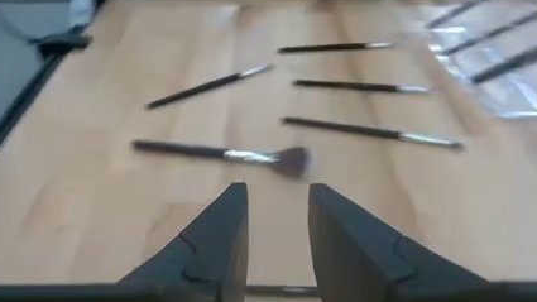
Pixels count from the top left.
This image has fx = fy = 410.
Robot, is the dark stick at pixel [230, 78] under 0.5 m from your finger tips? Return a boolean.
true

How far from the camera would you say the brush handle at pixel [143, 145] is, in m?
0.346 m

left or right to line up w/ the brush handle at pixel [143, 145]?
left

